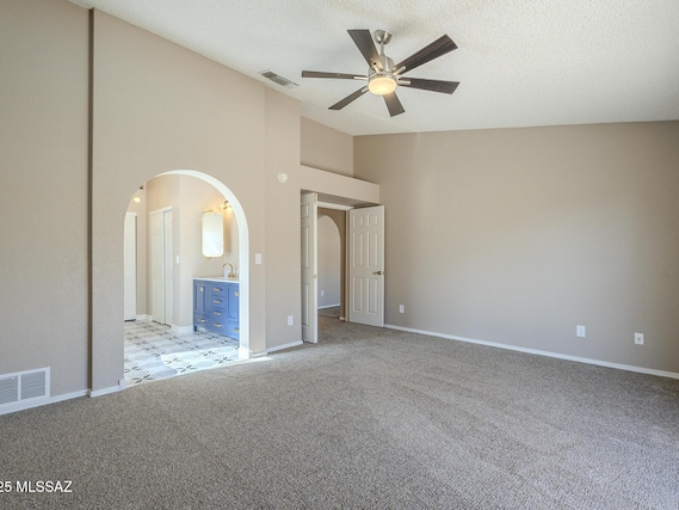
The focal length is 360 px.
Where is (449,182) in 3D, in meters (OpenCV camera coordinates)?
(1.62, -1.07, 5.25)

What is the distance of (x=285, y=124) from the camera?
4687 millimetres

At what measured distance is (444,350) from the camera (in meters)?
4.59

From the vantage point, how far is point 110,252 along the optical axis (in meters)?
3.23

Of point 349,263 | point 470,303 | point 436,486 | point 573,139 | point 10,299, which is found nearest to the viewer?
point 436,486

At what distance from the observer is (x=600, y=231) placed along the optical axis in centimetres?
403

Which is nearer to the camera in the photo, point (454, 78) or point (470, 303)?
point (454, 78)

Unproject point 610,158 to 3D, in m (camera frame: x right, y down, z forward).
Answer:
(3.07, -1.09, 3.98)

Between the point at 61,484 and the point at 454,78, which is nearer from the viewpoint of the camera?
the point at 61,484

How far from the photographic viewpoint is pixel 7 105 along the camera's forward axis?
2785mm

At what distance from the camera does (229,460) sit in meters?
2.15

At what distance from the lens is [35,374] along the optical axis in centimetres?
291

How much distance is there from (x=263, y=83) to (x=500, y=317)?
424 centimetres

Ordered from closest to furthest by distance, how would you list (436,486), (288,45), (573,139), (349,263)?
(436,486) < (288,45) < (573,139) < (349,263)

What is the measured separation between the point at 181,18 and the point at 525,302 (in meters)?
4.80

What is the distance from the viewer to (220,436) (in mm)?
2429

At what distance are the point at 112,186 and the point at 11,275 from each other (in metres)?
1.00

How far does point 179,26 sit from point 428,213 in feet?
12.6

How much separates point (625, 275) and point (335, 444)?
12.1 feet

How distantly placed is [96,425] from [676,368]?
5.33 m

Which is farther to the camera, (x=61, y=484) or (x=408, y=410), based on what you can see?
(x=408, y=410)

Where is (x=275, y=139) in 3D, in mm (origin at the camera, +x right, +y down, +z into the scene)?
(-807, -1462, 4573)

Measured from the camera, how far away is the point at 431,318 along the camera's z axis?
5425 mm
